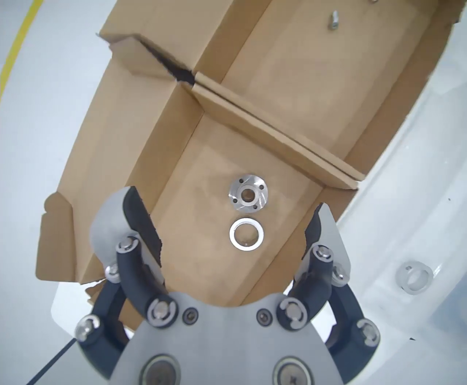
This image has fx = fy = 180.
Operator: 10 cm of clearance, enough for the round metal flange at 249,190?
(a) No
(b) Yes
Robot: b
Operator: How long would a straight line from the round metal flange at 249,190 to the cardboard box at 292,102 be?
(a) 22.0 cm
(b) 13.4 cm
Robot: b
